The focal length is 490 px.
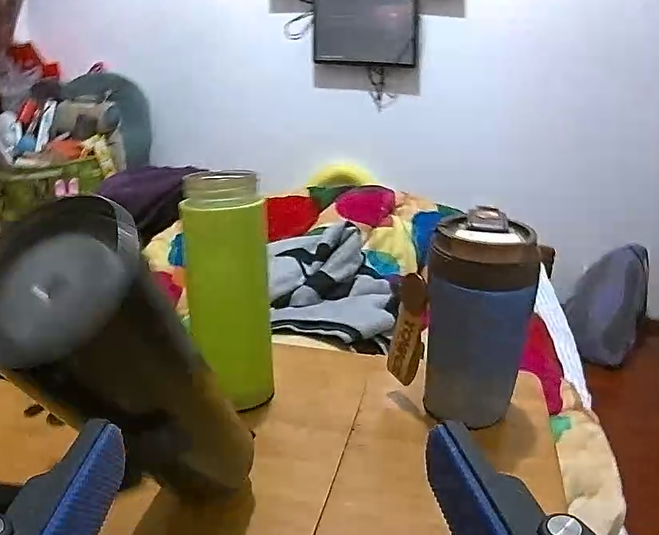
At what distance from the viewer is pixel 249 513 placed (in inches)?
10.57

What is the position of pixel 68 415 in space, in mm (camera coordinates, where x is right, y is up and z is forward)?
(-83, -47, 136)

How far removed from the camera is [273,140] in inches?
79.35

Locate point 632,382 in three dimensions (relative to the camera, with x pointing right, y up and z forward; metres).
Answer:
(1.158, -0.403, 1.561)

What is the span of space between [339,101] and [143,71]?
91.4 centimetres

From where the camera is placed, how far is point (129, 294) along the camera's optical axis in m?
0.128

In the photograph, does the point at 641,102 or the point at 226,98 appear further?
the point at 226,98

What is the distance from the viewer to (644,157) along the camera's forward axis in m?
1.672

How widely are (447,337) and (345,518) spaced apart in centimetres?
14.3

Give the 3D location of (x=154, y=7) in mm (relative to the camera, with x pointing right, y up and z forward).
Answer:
(-745, 1189, 1887)

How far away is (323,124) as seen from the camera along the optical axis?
1.951 m

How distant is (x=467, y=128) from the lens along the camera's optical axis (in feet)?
6.000

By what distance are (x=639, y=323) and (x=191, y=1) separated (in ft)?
7.469

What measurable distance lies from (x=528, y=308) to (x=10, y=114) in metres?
2.372

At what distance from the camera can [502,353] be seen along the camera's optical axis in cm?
32.9

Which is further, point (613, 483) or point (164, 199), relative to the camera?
point (164, 199)

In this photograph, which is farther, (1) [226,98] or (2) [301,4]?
(1) [226,98]

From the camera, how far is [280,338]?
658mm

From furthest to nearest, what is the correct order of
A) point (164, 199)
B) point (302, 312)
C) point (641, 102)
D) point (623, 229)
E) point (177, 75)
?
point (177, 75)
point (623, 229)
point (641, 102)
point (164, 199)
point (302, 312)

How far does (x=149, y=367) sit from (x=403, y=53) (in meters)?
1.824

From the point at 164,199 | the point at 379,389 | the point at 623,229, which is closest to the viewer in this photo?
the point at 379,389

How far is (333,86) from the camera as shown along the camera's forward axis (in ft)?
6.186

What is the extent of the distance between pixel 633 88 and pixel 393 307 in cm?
162.2
